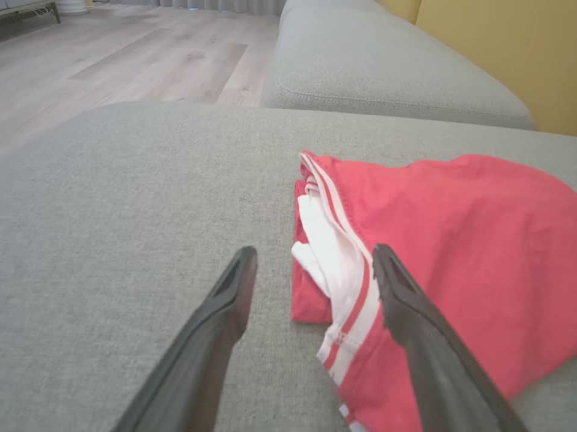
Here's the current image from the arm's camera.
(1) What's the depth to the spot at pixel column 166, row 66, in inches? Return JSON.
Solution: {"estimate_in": 65.0}
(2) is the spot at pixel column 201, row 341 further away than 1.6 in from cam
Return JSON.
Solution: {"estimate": true}
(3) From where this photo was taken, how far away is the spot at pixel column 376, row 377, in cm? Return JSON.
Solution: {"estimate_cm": 11.9}
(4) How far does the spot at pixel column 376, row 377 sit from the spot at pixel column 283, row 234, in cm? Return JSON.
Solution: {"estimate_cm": 10.6}
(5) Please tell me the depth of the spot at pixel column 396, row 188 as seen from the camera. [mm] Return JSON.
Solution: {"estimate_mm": 187}
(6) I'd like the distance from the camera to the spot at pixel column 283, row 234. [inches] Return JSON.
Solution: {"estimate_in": 7.8}
